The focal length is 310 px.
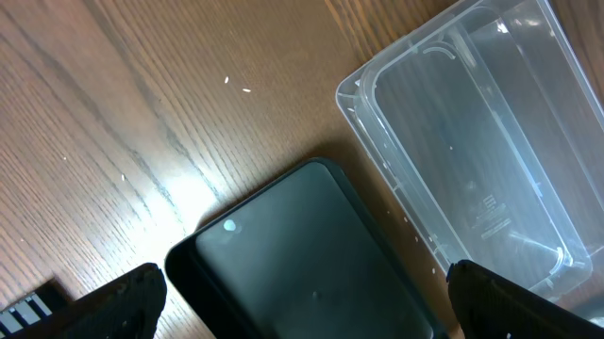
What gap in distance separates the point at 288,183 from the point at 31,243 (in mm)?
272

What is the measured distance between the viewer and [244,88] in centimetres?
29.8

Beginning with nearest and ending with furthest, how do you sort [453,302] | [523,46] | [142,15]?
1. [453,302]
2. [142,15]
3. [523,46]

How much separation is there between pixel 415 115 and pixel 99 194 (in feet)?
1.08

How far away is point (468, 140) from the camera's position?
31.5cm

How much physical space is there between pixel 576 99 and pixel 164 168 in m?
0.43

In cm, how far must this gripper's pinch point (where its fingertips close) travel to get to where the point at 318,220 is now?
22.8

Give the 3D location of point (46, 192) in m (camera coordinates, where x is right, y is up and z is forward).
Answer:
(-0.260, -0.023, 0.305)

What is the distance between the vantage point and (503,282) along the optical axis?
75 millimetres

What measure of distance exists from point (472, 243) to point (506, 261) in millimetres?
46

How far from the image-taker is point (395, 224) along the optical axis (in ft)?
1.07

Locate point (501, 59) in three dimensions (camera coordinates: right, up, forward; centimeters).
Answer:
(19.8, 11.1, 30.4)

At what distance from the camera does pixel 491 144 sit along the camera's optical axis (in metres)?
0.32

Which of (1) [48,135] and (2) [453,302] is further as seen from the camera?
(1) [48,135]

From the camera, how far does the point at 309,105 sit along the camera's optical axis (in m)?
0.30

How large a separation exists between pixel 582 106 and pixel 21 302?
613 mm

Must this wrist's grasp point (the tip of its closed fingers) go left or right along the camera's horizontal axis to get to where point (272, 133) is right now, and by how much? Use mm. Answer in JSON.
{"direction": "left", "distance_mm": 31}

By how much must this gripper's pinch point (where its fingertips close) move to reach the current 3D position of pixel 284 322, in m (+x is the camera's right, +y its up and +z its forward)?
(-0.021, -0.135, 0.242)

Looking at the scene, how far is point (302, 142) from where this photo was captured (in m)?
0.31

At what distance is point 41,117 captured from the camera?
0.962 ft

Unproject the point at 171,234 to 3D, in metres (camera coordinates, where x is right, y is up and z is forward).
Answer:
(-0.139, -0.068, 0.318)

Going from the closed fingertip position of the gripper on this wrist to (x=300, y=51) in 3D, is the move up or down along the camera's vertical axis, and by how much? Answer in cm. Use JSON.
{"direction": "up", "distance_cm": 14.8}

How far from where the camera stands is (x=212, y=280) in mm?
327

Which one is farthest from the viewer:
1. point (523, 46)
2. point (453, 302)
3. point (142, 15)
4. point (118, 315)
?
point (523, 46)

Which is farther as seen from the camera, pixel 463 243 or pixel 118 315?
pixel 463 243

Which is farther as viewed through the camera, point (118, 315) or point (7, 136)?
point (7, 136)
